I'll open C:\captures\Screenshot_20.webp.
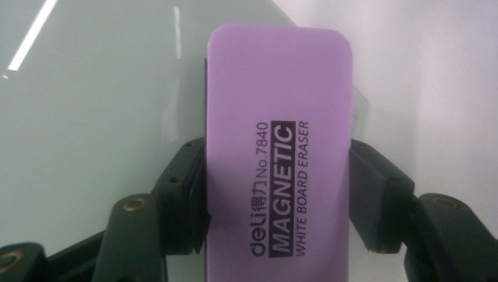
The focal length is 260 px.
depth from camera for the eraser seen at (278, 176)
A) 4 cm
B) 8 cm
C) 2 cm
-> B
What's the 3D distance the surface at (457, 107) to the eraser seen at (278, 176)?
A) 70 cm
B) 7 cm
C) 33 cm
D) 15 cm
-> D
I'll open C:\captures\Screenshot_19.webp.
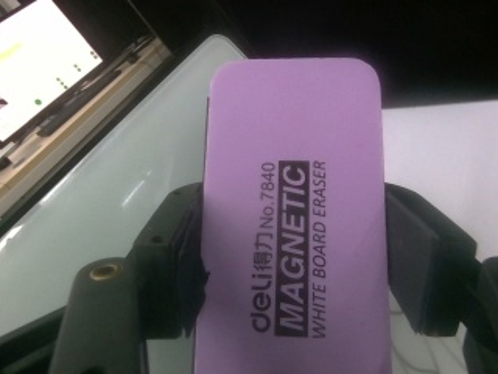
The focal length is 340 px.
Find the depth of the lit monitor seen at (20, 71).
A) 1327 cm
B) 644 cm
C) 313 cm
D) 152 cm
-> D
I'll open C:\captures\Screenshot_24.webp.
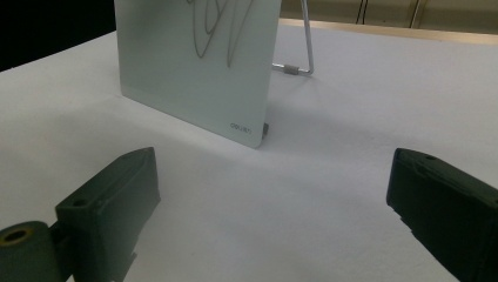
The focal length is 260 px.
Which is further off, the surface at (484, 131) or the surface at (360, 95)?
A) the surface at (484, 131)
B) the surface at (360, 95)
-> B
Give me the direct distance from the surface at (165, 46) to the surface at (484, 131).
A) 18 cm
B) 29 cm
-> B
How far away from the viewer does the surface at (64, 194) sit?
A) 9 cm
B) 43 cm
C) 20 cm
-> C
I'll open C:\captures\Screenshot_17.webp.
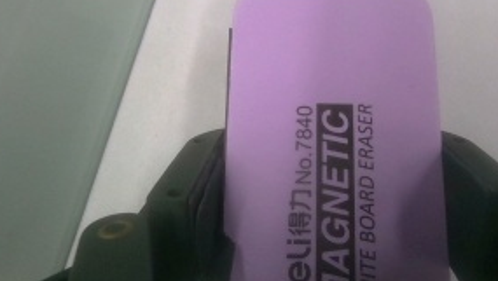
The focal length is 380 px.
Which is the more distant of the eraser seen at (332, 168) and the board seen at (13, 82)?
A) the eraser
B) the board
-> B
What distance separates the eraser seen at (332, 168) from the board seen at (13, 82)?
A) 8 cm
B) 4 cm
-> A
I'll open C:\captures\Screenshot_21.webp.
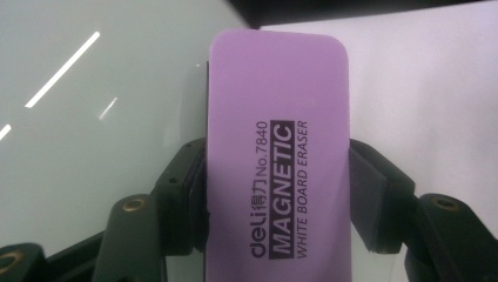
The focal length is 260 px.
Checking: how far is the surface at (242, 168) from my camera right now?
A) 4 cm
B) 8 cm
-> B
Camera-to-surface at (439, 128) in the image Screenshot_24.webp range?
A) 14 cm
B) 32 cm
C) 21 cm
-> C
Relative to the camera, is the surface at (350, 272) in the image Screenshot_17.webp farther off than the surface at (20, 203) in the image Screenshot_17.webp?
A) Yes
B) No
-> B
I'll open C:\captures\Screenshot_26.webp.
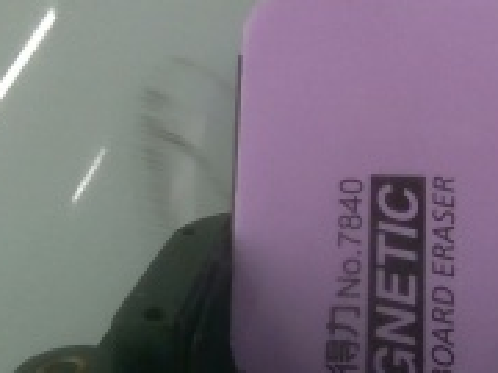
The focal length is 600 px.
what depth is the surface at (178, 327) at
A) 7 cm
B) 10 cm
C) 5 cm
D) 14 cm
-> A
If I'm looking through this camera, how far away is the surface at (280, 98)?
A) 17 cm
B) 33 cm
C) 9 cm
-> C
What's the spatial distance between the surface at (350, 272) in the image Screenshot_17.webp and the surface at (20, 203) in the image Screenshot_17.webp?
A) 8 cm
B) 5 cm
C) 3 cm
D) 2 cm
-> A
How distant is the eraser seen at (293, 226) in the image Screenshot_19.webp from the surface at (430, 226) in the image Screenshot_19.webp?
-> 3 cm.
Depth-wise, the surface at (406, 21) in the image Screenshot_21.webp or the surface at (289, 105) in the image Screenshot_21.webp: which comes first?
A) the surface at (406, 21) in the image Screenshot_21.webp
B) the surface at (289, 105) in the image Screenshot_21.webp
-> B
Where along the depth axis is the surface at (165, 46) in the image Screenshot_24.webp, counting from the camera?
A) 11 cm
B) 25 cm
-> B
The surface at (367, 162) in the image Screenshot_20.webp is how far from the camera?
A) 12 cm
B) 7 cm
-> B
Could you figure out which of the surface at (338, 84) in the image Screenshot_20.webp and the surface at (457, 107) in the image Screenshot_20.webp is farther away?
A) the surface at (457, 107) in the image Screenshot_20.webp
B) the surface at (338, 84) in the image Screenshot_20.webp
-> A
